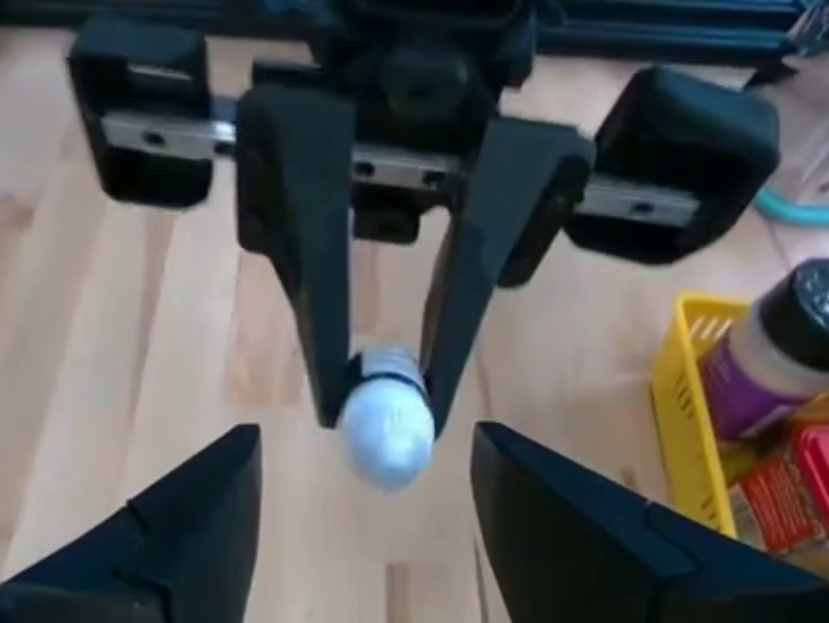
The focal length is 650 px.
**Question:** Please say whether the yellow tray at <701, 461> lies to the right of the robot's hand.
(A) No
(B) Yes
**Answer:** (B) Yes

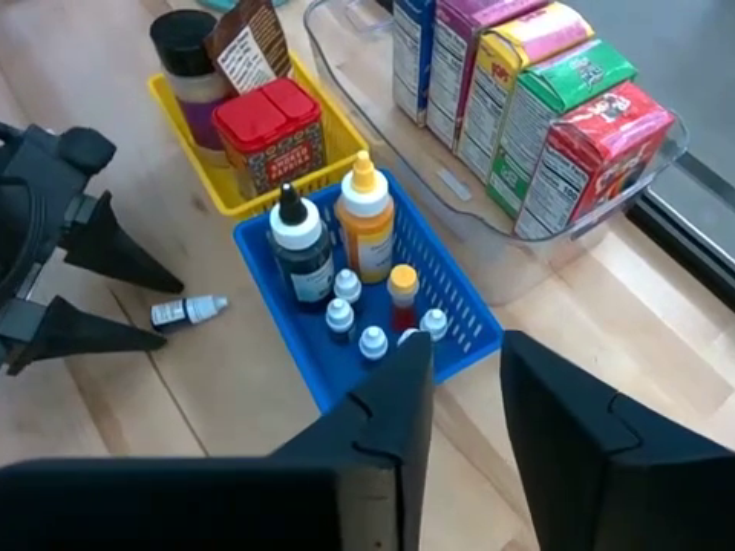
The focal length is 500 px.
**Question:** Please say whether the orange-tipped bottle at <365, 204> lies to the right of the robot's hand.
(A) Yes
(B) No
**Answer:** (B) No

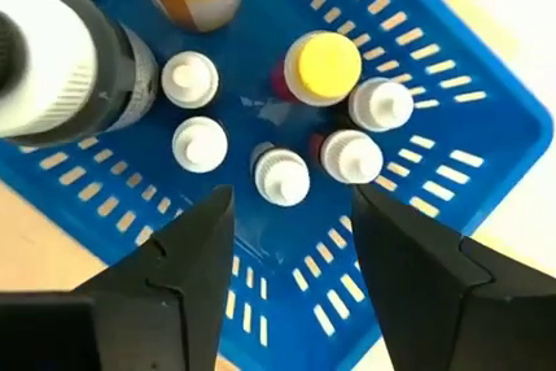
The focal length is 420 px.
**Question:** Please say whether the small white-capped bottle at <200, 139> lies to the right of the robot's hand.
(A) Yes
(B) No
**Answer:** (B) No

